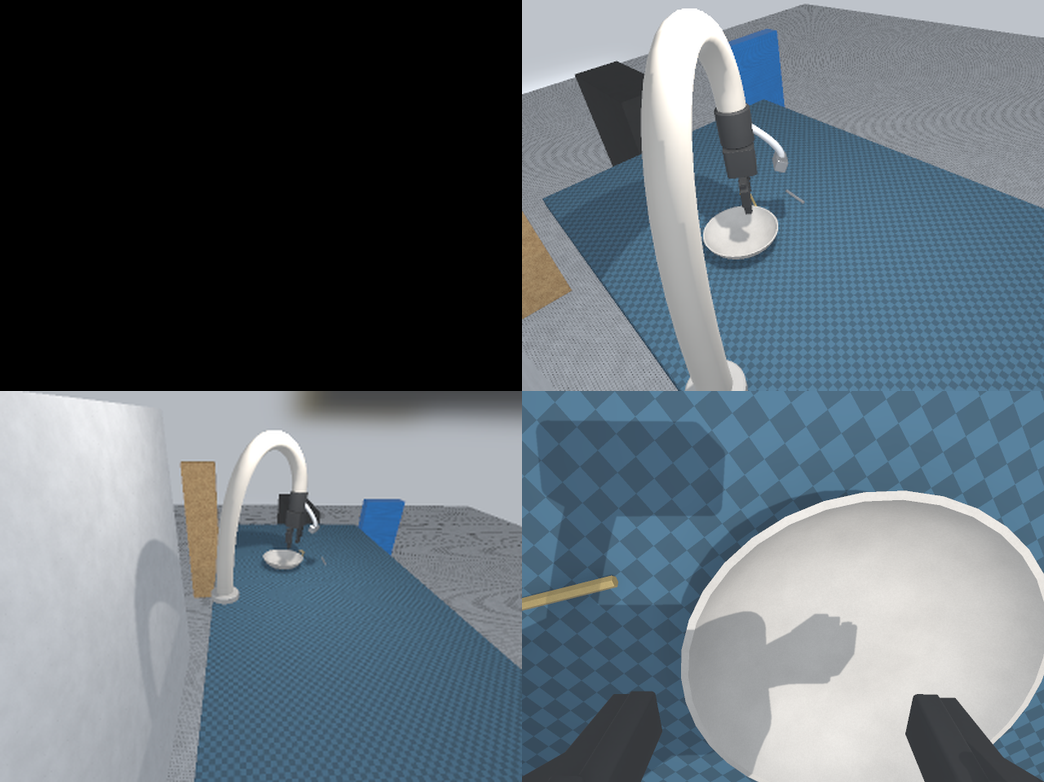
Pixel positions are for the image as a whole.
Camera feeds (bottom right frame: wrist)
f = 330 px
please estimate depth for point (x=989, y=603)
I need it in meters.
Approx. 0.150 meters.
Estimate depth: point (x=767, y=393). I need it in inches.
Approx. 5.1 inches.
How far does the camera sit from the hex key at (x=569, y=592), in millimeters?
Approx. 152 millimeters.
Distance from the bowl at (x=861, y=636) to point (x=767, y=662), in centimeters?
Approx. 5.1 centimeters.
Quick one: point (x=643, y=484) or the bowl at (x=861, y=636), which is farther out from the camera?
The bowl at (x=861, y=636).
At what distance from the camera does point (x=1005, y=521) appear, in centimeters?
Approx. 15.4 centimeters.
